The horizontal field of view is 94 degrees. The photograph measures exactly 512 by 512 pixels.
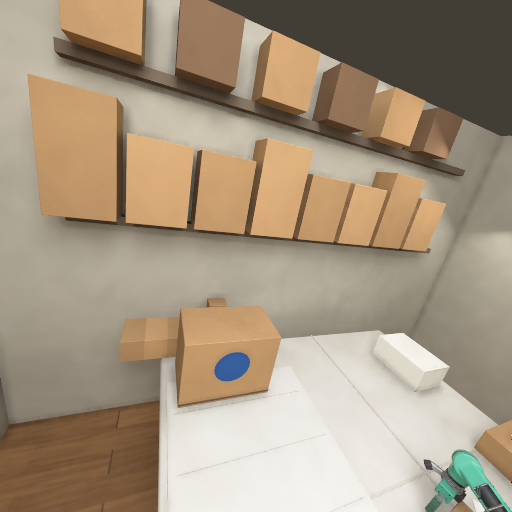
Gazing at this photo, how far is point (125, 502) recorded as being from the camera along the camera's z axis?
4.391 feet

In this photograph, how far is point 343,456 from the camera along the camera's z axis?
3.550 ft

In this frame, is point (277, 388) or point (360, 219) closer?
point (277, 388)

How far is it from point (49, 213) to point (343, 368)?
1.906 m

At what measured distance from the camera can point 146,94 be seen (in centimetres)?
121.5

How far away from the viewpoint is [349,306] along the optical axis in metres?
2.318

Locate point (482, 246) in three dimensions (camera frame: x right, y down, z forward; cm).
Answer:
(215.7, -9.0, 226.9)

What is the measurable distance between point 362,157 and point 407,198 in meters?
0.463

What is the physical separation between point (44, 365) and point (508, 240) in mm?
3725

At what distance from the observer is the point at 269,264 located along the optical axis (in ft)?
6.013

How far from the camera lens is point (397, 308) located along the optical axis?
2595 mm

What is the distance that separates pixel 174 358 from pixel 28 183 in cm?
119.9

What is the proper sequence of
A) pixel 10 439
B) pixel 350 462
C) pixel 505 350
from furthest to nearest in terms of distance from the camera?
pixel 505 350
pixel 10 439
pixel 350 462

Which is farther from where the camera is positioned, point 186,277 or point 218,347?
point 186,277

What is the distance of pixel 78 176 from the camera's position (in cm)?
107.9

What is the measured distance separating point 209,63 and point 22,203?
1.153 m

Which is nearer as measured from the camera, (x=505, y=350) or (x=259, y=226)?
(x=259, y=226)

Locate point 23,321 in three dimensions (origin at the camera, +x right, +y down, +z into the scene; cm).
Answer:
(-136.1, 38.4, 139.6)

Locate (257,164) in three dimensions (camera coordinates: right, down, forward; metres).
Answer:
(0.009, -0.546, 1.422)

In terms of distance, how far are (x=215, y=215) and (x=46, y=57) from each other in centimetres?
99.5

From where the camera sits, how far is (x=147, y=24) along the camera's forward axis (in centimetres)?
112.4

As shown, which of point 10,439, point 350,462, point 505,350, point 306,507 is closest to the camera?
point 306,507

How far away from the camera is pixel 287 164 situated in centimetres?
139.0
